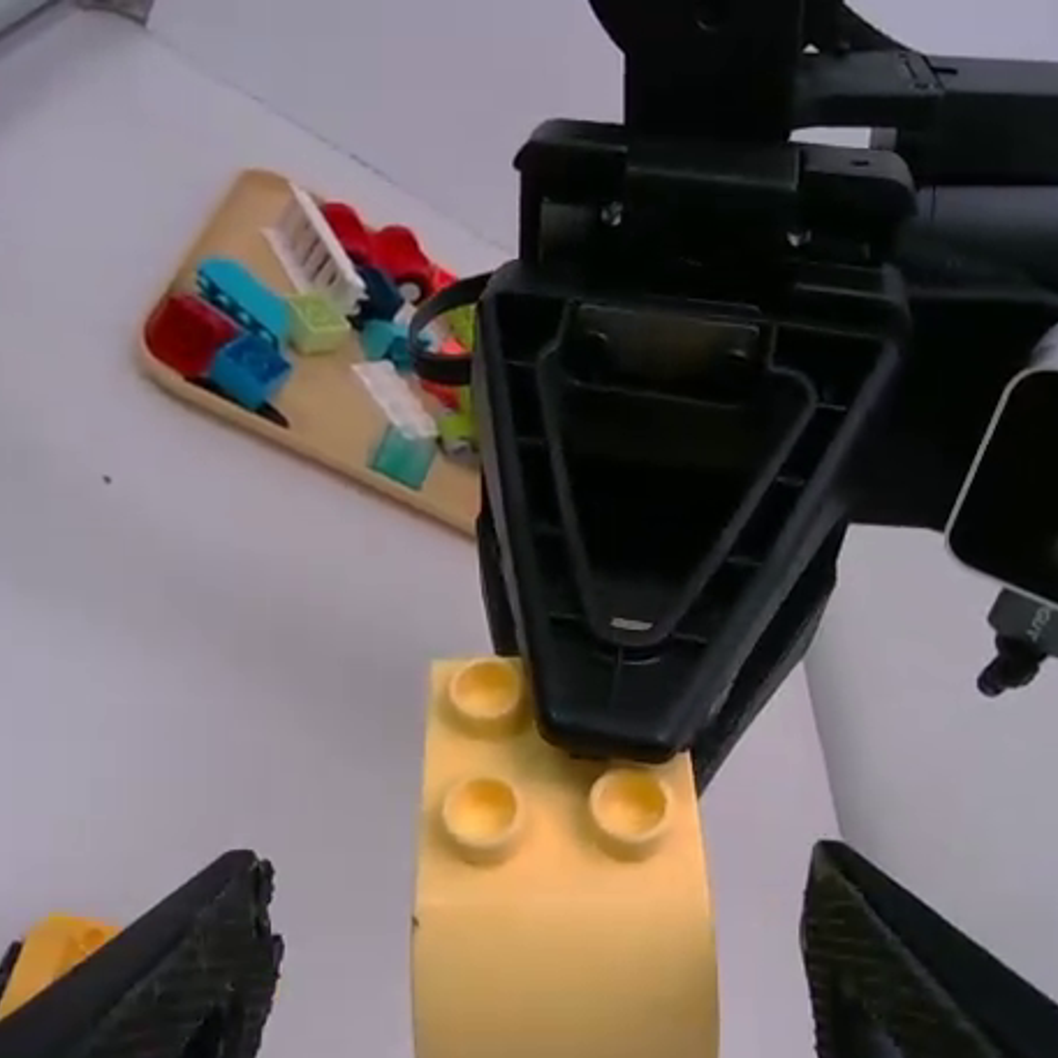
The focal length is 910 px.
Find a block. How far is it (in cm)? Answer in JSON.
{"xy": [563, 931], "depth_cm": 9.2}
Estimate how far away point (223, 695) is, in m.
0.40
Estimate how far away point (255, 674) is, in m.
0.41
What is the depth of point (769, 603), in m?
0.11
